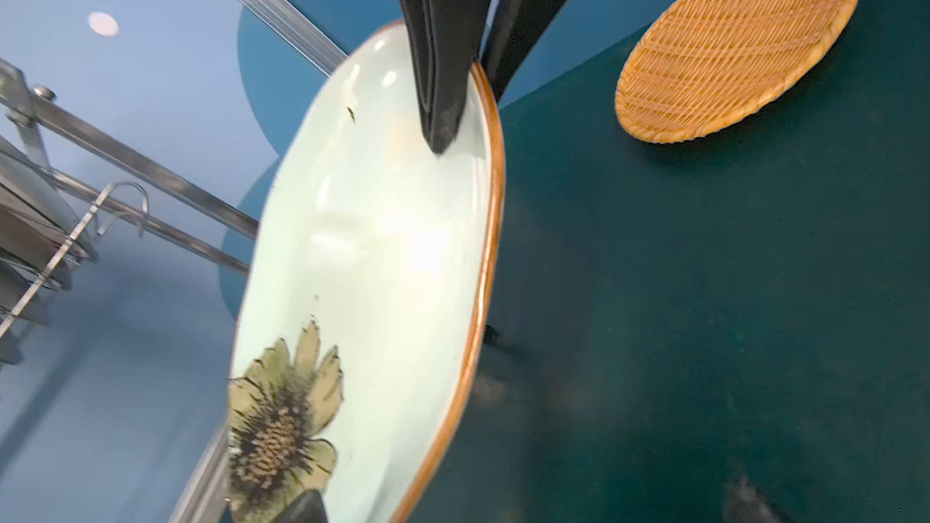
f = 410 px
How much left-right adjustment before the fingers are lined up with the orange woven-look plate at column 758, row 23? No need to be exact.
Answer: Right 0.19m.
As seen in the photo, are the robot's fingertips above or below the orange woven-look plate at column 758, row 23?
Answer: Below.
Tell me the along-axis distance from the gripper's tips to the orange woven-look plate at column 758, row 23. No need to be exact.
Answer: 0.31m.
